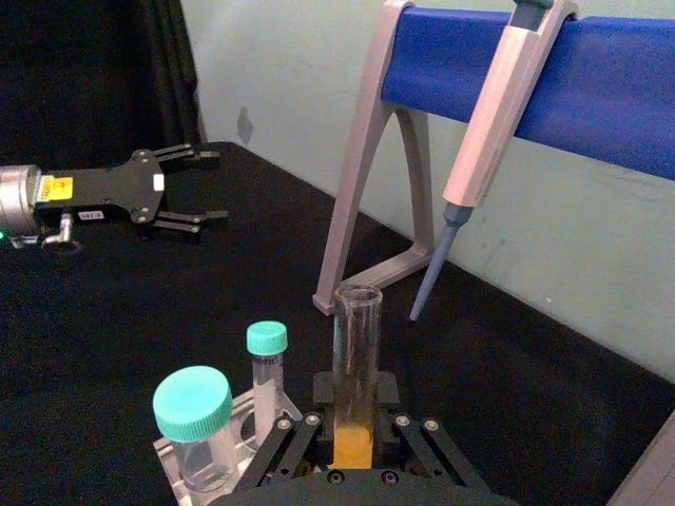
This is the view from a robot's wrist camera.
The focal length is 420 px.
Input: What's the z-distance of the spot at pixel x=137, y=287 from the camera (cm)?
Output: I'd estimate 44.6cm.
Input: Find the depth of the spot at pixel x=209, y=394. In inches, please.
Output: About 7.4in.
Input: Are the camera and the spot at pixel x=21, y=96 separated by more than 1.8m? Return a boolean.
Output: false
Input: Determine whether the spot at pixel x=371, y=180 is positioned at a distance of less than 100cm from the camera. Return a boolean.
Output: true
